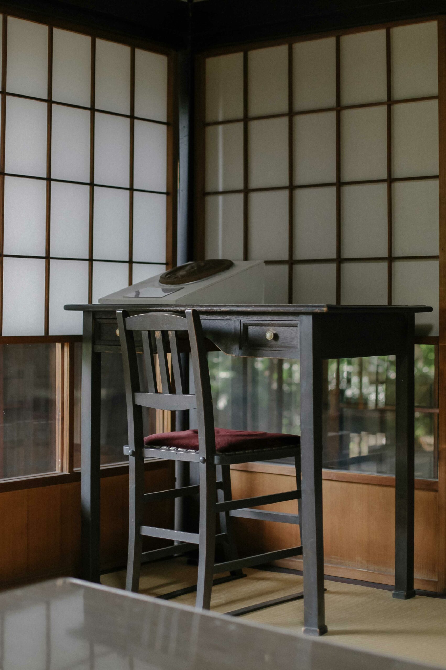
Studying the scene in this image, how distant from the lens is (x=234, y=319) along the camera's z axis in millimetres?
2434

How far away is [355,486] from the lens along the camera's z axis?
115 inches

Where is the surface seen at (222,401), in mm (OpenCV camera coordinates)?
(-3, 289, 3328)

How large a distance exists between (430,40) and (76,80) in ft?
4.50

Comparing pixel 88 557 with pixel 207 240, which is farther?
pixel 207 240

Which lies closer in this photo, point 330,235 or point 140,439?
point 140,439

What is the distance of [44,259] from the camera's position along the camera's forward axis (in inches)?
115

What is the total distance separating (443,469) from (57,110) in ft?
6.50

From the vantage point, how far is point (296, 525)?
3.09 meters

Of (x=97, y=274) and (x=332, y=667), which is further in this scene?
(x=97, y=274)

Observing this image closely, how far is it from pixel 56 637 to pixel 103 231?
2.47 metres

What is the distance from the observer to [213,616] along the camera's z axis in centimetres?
83

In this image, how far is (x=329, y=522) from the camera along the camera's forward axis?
9.77 feet

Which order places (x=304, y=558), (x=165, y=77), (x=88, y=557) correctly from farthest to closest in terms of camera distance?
(x=165, y=77) → (x=88, y=557) → (x=304, y=558)

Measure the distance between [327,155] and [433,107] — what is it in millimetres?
448

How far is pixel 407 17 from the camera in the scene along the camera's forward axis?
9.53 ft

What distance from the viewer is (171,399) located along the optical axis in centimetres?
243

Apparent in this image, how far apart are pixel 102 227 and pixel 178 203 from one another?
0.40m

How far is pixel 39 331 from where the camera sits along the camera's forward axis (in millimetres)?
2900

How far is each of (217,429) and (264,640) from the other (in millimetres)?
1932

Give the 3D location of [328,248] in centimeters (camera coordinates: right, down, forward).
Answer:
(43, -35, 310)

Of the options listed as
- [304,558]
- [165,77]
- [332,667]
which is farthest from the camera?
[165,77]

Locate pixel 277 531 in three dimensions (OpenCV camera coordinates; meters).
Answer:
(0.22, 0.79, 3.10)
